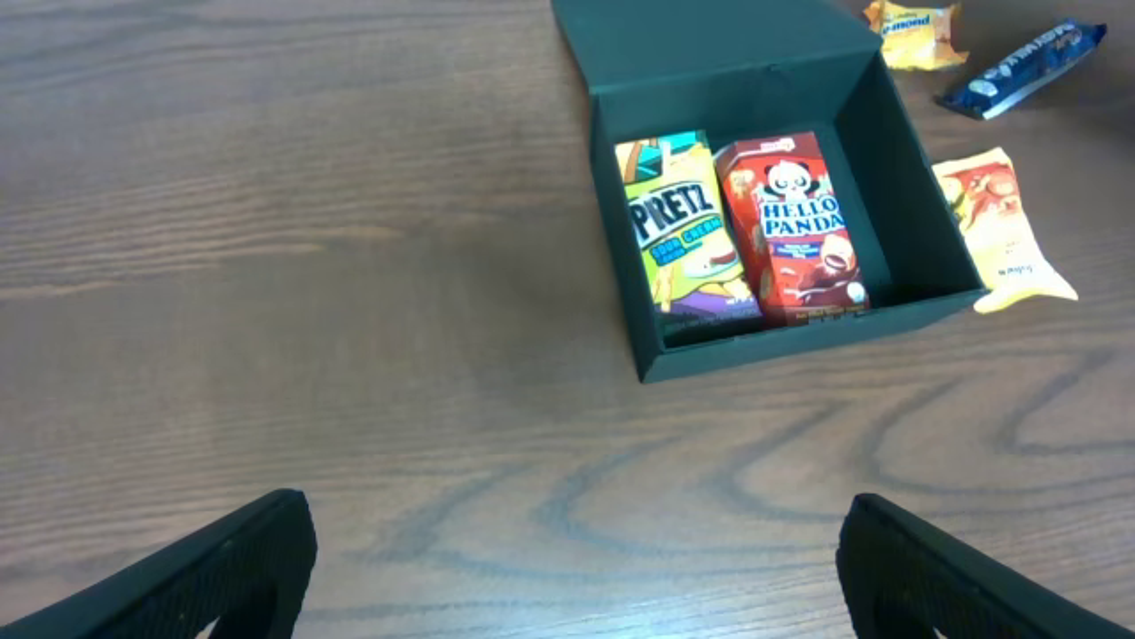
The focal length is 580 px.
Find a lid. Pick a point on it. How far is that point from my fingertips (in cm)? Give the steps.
Where the fingertips would meet: at (566, 524), depth ≈ 9.5 cm
Lid: at (644, 41), depth ≈ 40.9 cm
Forward = object depth − fingertip depth = 40.9 − 9.5 = 31.4 cm
Right of the fingertips ≈ 5.2 cm
Down from the fingertips ≈ -23.2 cm
Total distance = √(forward² + right² + down²) = √(31.4² + 5.2² + (-23.2)²) = 39.4 cm
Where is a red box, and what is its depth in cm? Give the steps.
Pixel: (798, 251)
Opposite edges: (740, 243), (840, 214)
Apparent span = √((840 − 740)² + (243 − 214)²) = 104 px
Physical span ≈ 6.7 cm
Depth = focal length × physical span ÷ apparent span = 580 × 6.7 ÷ 104 = 37.4 cm
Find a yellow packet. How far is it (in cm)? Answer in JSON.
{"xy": [1018, 274], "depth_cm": 38.6}
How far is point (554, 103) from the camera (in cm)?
46.4
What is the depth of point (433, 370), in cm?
39.9
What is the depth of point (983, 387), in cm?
39.1
